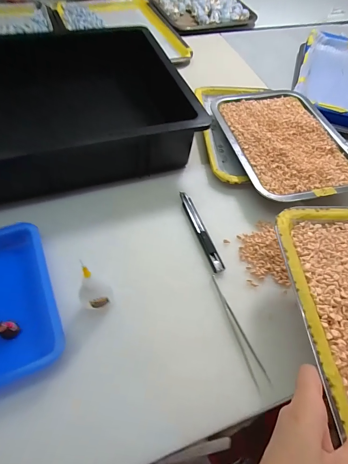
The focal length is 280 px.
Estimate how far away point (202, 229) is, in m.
0.383
